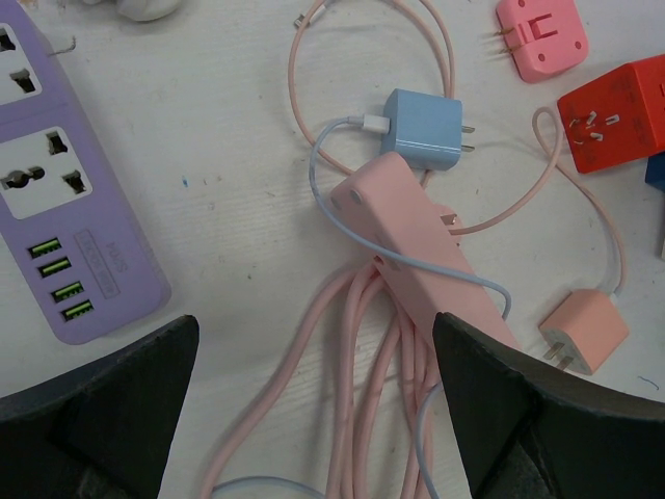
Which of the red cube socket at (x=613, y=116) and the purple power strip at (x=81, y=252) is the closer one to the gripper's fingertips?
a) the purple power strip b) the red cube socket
a)
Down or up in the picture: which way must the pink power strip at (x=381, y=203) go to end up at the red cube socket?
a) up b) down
a)
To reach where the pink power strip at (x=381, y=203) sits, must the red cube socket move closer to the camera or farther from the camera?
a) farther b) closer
b)
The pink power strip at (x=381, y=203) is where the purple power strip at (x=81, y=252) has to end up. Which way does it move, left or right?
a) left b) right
b)
